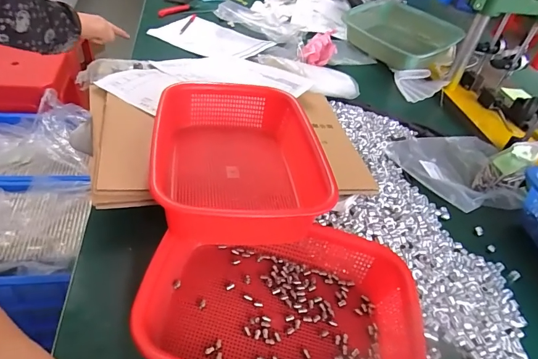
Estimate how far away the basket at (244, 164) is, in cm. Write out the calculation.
Opposite edges: (149, 186), (337, 186)
True size ≈ 25.2 cm
Size in the image = 337 - 149 = 188 px
Focal length ≈ 380 px
Distance from the camera = focal length · true size / size in the image = 380 · 25.2 / 188 = 50.9 cm
